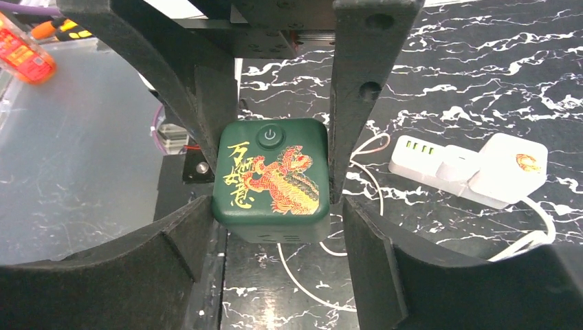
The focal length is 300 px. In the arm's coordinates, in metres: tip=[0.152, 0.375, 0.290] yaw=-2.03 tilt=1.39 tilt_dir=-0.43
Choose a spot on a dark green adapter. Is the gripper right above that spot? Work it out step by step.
Dark green adapter: pixel (270, 194)
Going straight down, the gripper lands at: (276, 203)
Gap right in the picture ≈ -0.001 m
Gap up in the picture ≈ 0.000 m
Picture right, in the arm's axes = (cos(yaw), sin(yaw)) = (cos(-2.03), sin(-2.03)) = (-0.443, -0.896)
Picture up, in the arm's axes = (-sin(yaw), cos(yaw)) = (0.896, -0.443)
Move = gap right × picture right + gap up × picture up = -0.001 × (-0.443, -0.896) + 0.000 × (0.896, -0.443) = (0.000, 0.001) m
New position = tip + move = (0.152, 0.375) + (0.000, 0.001) = (0.152, 0.376) m
Distance to move = √(0.000² + 0.001²) = 0.001 m
Lined up (within 0.02 m)? 0.001 < 0.02, so yes
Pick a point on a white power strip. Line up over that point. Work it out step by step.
White power strip: pixel (494, 175)
Going straight down, the gripper lands at: (276, 203)
Gap right in the picture ≈ 0.214 m
Gap up in the picture ≈ 0.095 m
Picture right, in the arm's axes = (cos(yaw), sin(yaw)) = (cos(-2.03), sin(-2.03)) = (-0.443, -0.896)
Picture up, in the arm's axes = (-sin(yaw), cos(yaw)) = (0.896, -0.443)
Move = gap right × picture right + gap up × picture up = 0.214 × (-0.443, -0.896) + 0.095 × (0.896, -0.443) = (-0.010, -0.234) m
New position = tip + move = (0.152, 0.375) + (-0.010, -0.234) = (0.142, 0.141) m
Distance to move = √((-0.010)² + (-0.234)²) = 0.234 m
Already lined up (within 0.02 m)? 0.234 ≥ 0.02, so no
